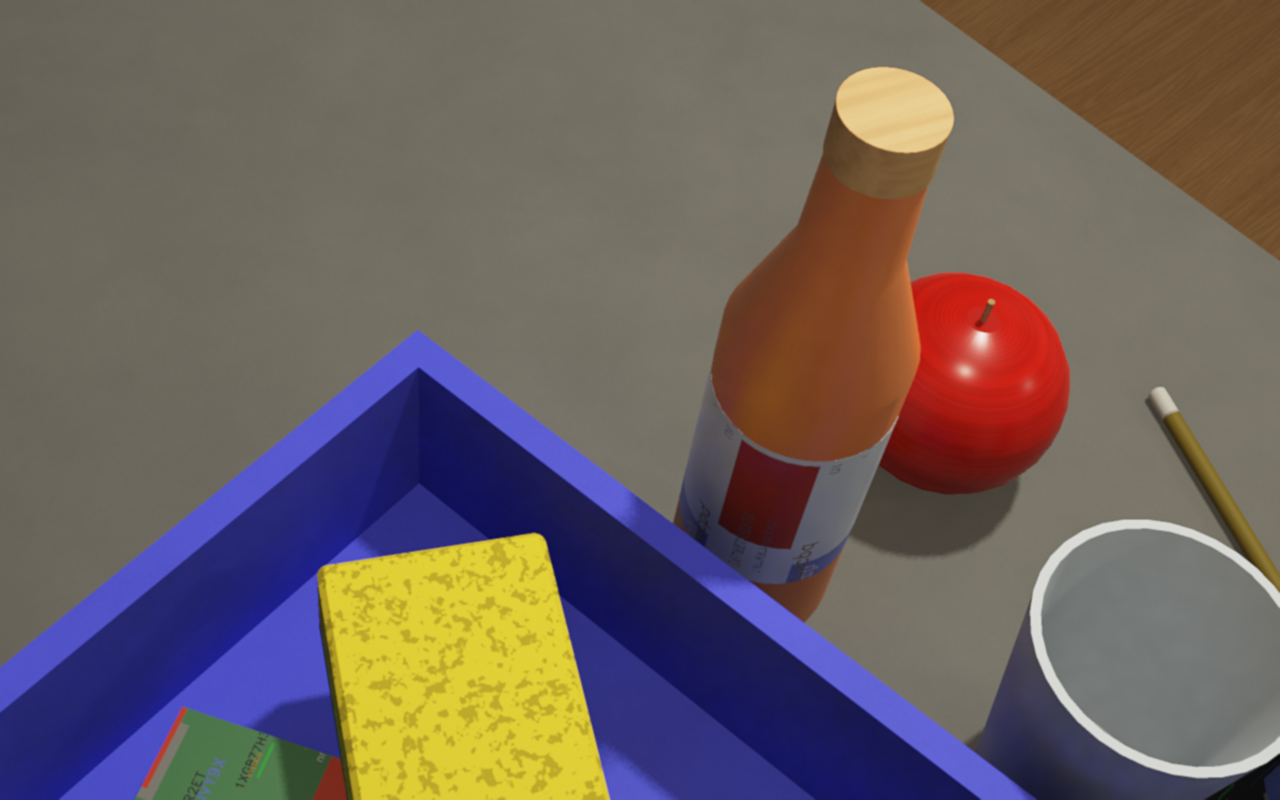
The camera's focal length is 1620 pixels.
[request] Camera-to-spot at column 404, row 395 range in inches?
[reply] 21.3 inches
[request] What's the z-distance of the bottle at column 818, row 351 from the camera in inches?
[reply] 17.9 inches
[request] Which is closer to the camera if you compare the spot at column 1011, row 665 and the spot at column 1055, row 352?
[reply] the spot at column 1011, row 665
